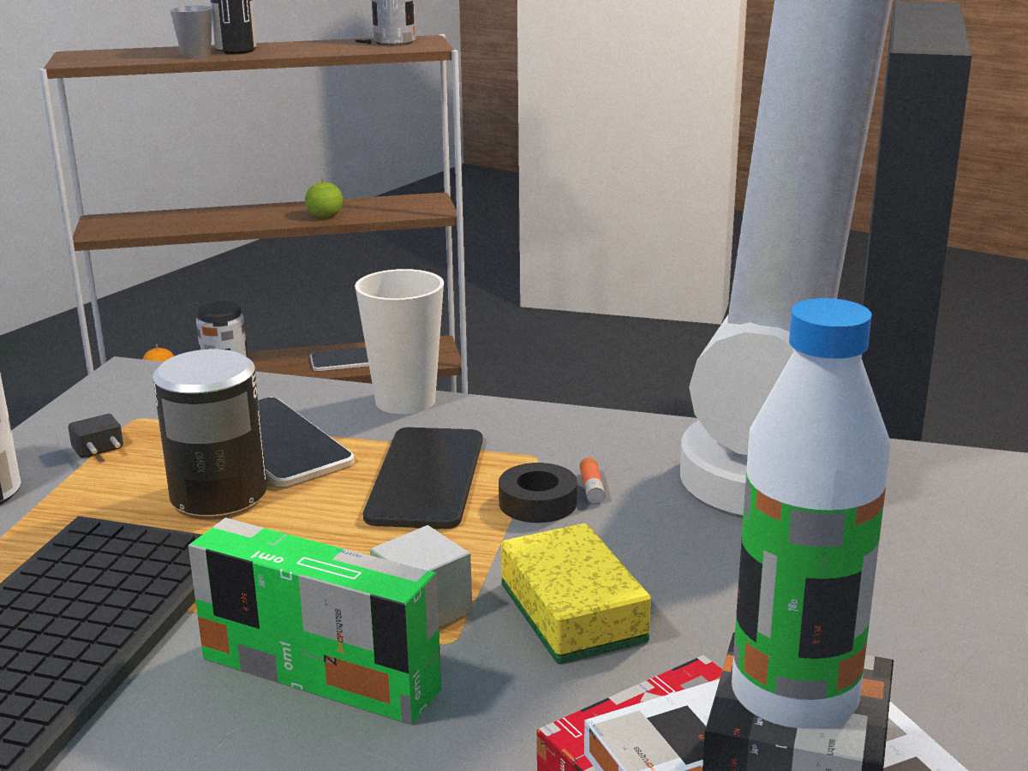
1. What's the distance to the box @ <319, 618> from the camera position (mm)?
763 mm
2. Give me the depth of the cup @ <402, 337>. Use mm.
1106 mm
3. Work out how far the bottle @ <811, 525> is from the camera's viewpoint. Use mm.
509 mm
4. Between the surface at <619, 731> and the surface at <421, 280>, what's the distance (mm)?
606 mm
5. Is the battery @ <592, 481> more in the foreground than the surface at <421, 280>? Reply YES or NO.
YES
